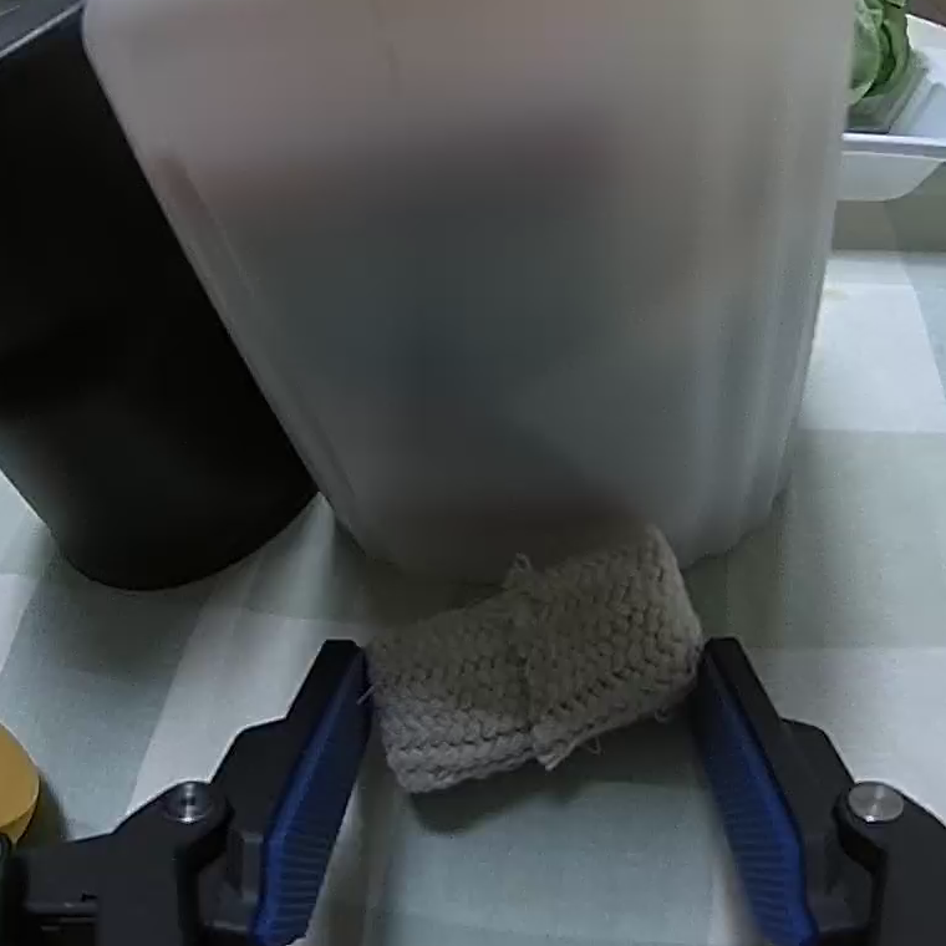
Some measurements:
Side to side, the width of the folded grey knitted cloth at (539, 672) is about 28 mm.
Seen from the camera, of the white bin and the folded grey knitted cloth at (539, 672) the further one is the folded grey knitted cloth.
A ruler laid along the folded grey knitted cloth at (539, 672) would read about 53 mm.
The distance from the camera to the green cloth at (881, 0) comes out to 205 mm.
